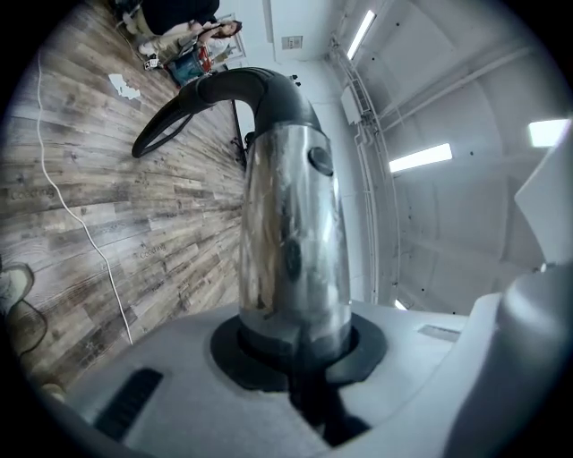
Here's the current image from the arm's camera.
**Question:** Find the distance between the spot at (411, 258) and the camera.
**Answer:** Depth: 2913 millimeters.

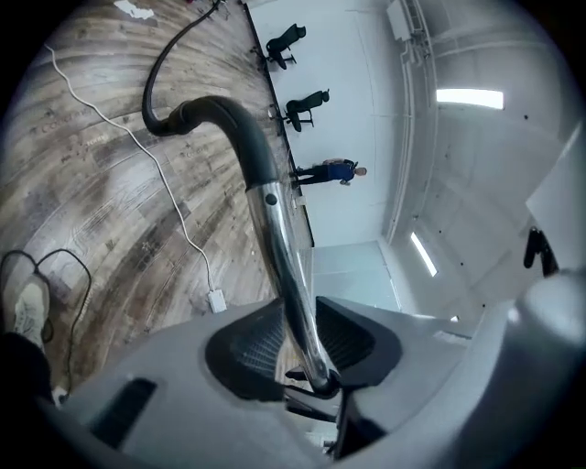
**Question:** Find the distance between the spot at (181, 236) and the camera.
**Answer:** Depth: 570 millimeters.

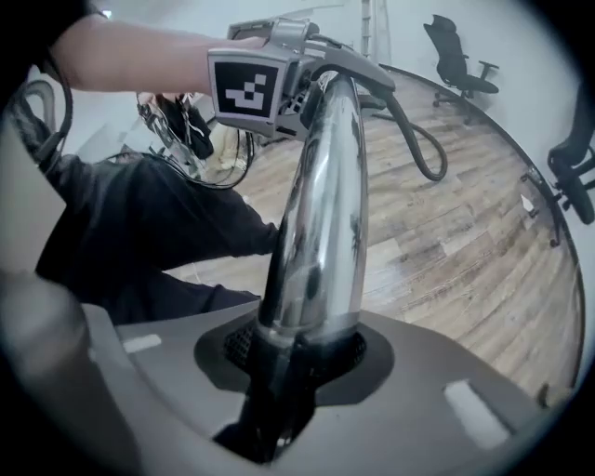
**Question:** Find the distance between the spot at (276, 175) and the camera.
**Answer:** Depth: 1015 millimeters.

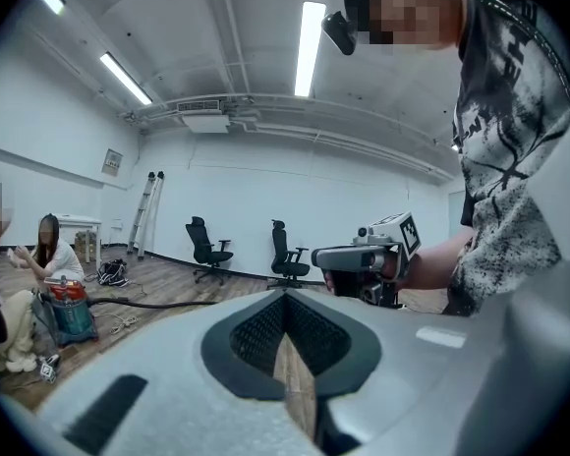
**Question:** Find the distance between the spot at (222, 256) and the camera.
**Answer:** Depth: 2320 millimeters.

